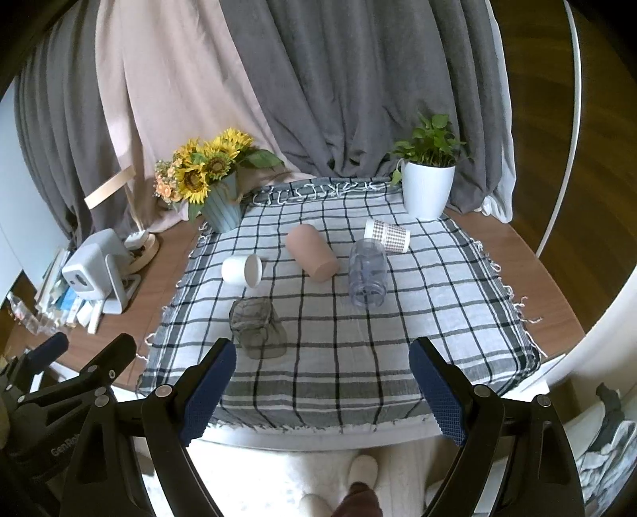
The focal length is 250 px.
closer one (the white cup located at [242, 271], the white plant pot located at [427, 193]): The white cup.
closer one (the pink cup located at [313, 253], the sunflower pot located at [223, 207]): The pink cup.
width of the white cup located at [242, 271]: 6.1 cm.
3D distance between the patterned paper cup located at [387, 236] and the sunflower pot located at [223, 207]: 43.0 cm.
